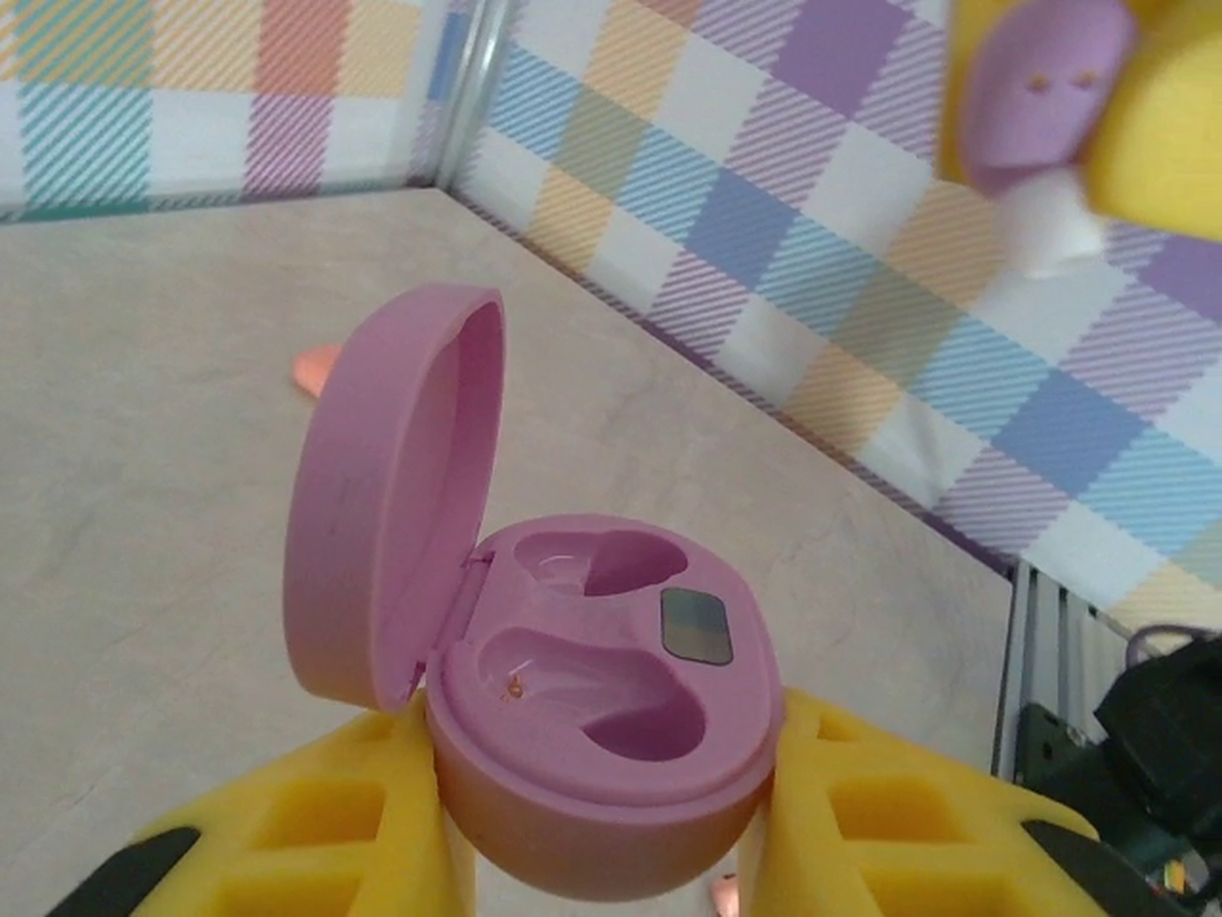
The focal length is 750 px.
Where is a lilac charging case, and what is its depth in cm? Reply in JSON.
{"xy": [596, 658], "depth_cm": 8.5}
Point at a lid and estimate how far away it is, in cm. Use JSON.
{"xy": [401, 440], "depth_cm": 5.9}
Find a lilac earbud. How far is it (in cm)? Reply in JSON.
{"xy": [1045, 71], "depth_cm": 7.2}
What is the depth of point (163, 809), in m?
0.27
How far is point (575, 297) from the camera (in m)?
0.76
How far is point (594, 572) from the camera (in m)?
0.11
